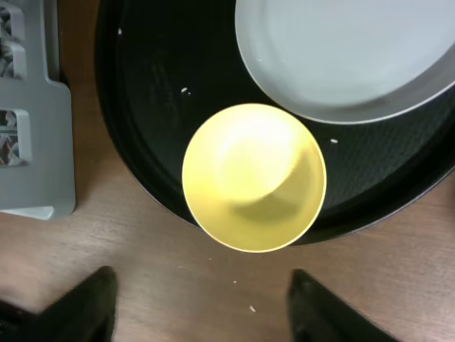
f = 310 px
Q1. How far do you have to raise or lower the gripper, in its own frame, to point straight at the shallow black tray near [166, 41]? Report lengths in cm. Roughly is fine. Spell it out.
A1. up by six centimetres

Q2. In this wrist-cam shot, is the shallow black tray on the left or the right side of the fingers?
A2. left

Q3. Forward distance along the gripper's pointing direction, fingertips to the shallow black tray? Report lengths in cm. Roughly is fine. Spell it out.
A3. twenty-eight centimetres

